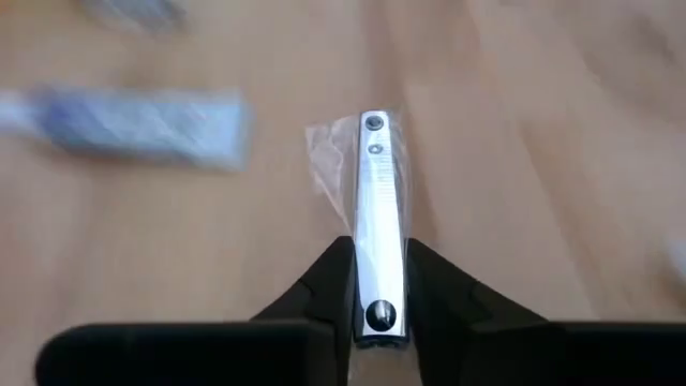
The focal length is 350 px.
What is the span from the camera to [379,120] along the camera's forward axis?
127 mm

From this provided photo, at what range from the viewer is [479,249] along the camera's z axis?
12.8 centimetres

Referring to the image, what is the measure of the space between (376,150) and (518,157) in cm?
6.9

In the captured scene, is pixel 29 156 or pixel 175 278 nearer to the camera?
pixel 175 278

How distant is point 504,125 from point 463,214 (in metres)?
0.05

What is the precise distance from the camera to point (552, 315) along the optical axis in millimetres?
116

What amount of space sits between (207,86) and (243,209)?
75 mm

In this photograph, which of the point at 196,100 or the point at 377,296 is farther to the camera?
the point at 196,100

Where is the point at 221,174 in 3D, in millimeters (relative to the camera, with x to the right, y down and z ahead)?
(-53, -9, 147)

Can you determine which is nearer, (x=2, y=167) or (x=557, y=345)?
(x=557, y=345)

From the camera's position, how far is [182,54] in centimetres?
18.7

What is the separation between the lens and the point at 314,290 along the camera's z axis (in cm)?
7.1

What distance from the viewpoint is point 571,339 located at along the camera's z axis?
35 mm

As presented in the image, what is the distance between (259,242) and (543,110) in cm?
14.0

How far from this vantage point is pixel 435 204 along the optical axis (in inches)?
5.43

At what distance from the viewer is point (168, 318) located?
0.391ft

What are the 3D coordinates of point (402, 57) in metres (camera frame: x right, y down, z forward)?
(0.029, -0.072, 0.180)

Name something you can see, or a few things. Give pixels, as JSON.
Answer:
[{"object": "clear wrapper", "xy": [377, 204]}]
